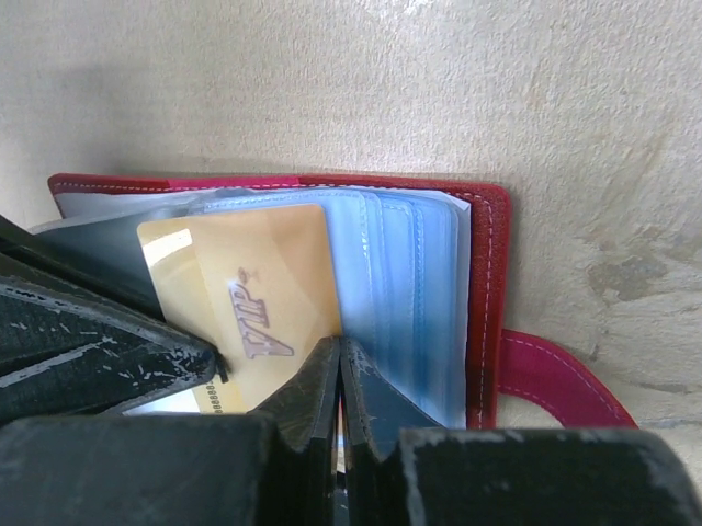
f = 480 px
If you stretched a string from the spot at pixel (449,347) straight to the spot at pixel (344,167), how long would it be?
6 centimeters
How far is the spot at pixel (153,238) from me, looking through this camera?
14 centimeters
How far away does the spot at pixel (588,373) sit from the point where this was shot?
12 centimeters
